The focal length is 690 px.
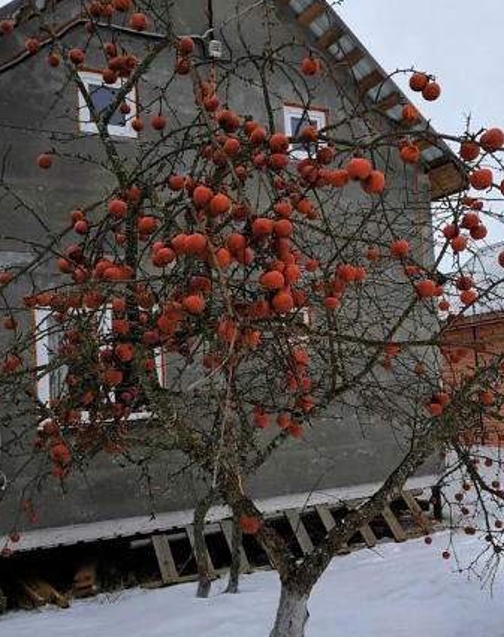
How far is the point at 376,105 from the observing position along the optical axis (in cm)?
274

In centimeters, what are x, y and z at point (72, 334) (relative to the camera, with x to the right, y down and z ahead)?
(-70, 6, 273)

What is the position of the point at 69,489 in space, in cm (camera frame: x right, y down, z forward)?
(-156, 147, 600)

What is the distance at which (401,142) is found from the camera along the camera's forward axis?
7.78 feet

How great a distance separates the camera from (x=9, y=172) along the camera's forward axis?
6.08 m

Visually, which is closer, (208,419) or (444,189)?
(208,419)

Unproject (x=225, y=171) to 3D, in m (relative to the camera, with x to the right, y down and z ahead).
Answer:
(-0.10, -0.53, 2.49)

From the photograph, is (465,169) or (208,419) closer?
(465,169)

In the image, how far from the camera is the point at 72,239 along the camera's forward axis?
633cm

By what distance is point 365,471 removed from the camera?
7277mm

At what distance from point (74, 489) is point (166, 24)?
4255 mm

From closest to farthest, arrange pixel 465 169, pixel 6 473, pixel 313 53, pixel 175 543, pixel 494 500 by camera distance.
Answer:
pixel 465 169
pixel 313 53
pixel 494 500
pixel 6 473
pixel 175 543

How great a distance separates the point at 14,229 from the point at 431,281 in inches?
182

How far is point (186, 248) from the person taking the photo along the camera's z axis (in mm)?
1791

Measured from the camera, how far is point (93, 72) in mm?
6449

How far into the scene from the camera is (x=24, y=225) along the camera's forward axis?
20.0 ft

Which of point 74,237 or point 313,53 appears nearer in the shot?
point 313,53

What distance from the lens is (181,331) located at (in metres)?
2.58

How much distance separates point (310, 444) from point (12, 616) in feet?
10.1

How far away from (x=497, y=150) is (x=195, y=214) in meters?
0.91

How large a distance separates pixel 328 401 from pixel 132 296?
108 cm

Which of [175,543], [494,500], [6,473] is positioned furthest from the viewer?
[175,543]

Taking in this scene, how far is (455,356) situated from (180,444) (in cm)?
135
